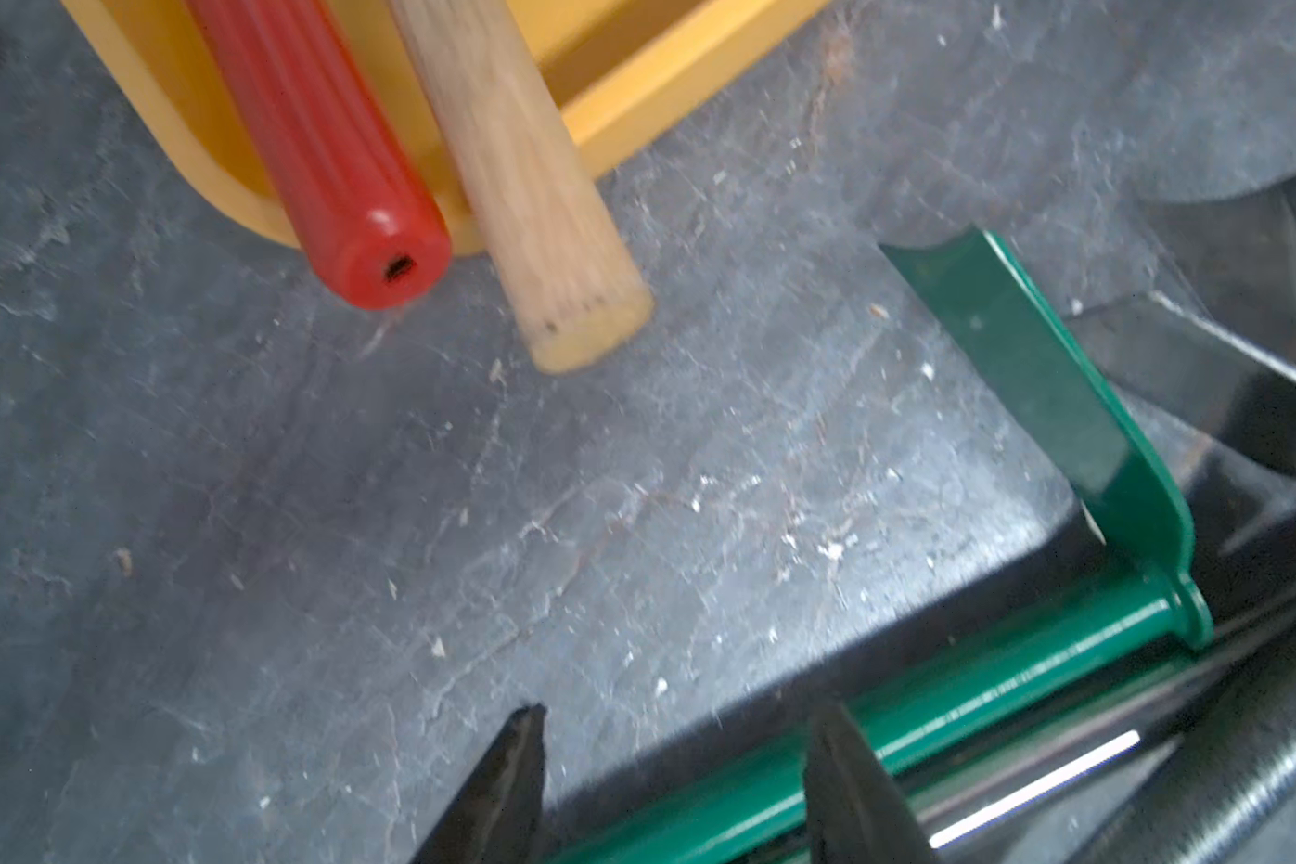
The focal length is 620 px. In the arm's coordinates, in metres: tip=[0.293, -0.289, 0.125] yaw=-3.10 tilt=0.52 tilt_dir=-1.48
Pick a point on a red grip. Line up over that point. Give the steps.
Red grip: at (363, 212)
Going straight down, the gripper lands at: (678, 580)
Gap right in the image ≈ -0.057 m
Gap up in the image ≈ 0.084 m
Image right, in the arm's axes = (cos(yaw), sin(yaw)) = (cos(-3.10), sin(-3.10)) = (-0.999, -0.042)
Image up, in the arm's axes = (-sin(yaw), cos(yaw)) = (0.042, -0.999)
Move = gap right · image right + gap up · image up = -0.057 · (-0.999, -0.042) + 0.084 · (0.042, -0.999) = (0.060, -0.082) m
Goal = tip + move = (0.293, -0.289) + (0.060, -0.082) = (0.353, -0.371) m
Distance to move = √(0.060² + (-0.082)²) = 0.102 m
Already lined up (within 0.02 m)? 0.102 ≥ 0.02, so no
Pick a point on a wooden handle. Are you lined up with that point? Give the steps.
Wooden handle: at (580, 297)
Going straight down, the gripper lands at: (678, 580)
Gap right in the image ≈ -0.016 m
Gap up in the image ≈ 0.068 m
Image right, in the arm's axes = (cos(yaw), sin(yaw)) = (cos(-3.10), sin(-3.10)) = (-0.999, -0.042)
Image up, in the arm's axes = (-sin(yaw), cos(yaw)) = (0.042, -0.999)
Move = gap right · image right + gap up · image up = -0.016 · (-0.999, -0.042) + 0.068 · (0.042, -0.999) = (0.019, -0.067) m
Goal = tip + move = (0.293, -0.289) + (0.019, -0.067) = (0.312, -0.356) m
Distance to move = √(0.019² + (-0.067)²) = 0.070 m
Lined up (within 0.02 m)? 0.070 ≥ 0.02, so no
